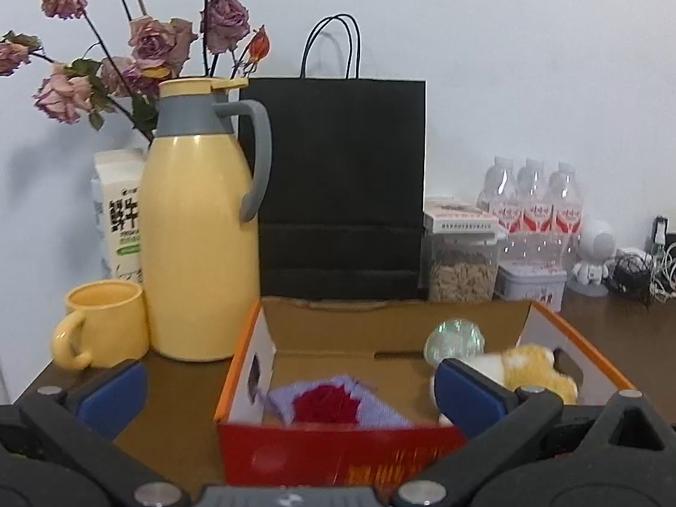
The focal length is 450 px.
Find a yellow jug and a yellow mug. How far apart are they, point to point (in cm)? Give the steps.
Yellow jug: pixel (201, 198), depth ≈ 45.9 cm
Yellow mug: pixel (104, 323), depth ≈ 46.2 cm
Offset in the image plane ≈ 17.5 cm
Depth offset = 46.2 - 45.9 = 0.3 cm
Straight-line distance = √(offset in the image plane² + depth offset²) = √(17.5² + 0.3²) = 17.5 cm
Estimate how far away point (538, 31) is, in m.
0.63
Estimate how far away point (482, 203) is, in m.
0.70
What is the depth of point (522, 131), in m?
0.68
